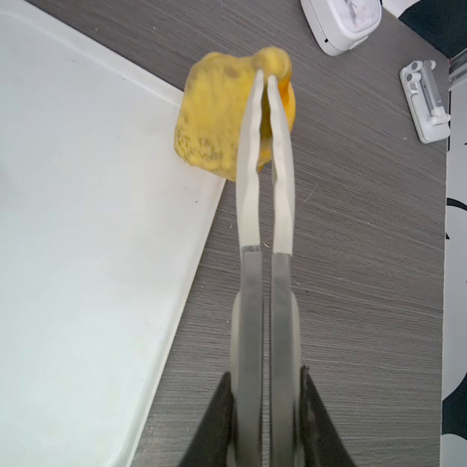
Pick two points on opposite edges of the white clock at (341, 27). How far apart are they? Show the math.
True span ~ 8.1 cm
Edges: (310, 27), (375, 27)
Apparent span = 375 - 310 = 65 px
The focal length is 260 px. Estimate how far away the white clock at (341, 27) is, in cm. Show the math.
Distance = focal length * true span / apparent span = 260 * 8.1 / 65 = 32.4 cm
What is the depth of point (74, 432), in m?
0.185
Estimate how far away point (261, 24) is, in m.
0.300
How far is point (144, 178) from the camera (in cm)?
22.5
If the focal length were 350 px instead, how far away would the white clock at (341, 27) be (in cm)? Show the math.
Distance = focal length * true span / apparent span = 350 * 8.1 / 65 = 43.6 cm
